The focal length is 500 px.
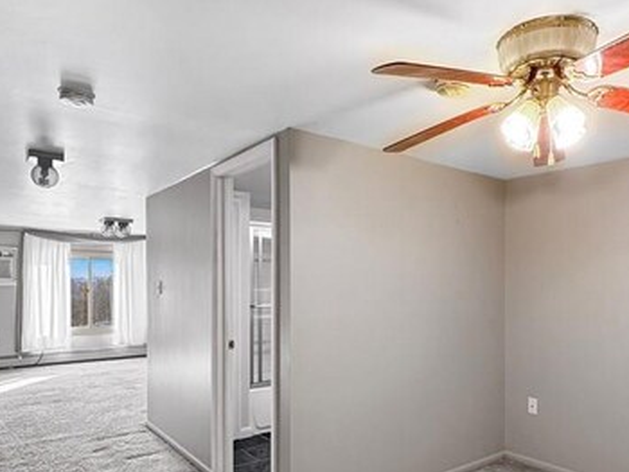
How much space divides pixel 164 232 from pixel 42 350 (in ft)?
16.1

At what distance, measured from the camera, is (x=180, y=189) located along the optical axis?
4.01m

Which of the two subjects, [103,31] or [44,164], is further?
[44,164]

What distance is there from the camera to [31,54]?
6.41 feet

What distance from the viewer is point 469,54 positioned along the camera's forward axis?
1.76 meters

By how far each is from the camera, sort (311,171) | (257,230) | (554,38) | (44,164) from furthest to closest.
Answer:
(257,230)
(44,164)
(311,171)
(554,38)

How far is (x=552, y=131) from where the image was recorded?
157cm

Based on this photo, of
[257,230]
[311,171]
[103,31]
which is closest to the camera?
[103,31]

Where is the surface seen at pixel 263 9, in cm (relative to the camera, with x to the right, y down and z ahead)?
(-14, -64, 157)

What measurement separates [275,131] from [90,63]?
966 millimetres

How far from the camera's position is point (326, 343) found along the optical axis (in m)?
2.67

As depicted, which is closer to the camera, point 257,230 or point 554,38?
point 554,38

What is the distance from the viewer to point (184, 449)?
12.2 ft

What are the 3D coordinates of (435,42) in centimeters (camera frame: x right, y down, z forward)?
(41, -62, 169)

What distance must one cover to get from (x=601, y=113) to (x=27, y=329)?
8059 millimetres

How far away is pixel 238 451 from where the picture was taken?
391 centimetres

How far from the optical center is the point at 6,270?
783 cm

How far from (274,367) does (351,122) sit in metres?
1.34

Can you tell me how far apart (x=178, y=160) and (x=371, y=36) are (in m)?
2.03

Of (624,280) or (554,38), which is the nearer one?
(554,38)

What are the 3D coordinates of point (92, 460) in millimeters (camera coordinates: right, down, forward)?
(-1640, 1692, 3727)

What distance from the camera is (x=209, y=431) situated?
10.9 ft

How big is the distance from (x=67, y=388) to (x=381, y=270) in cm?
505
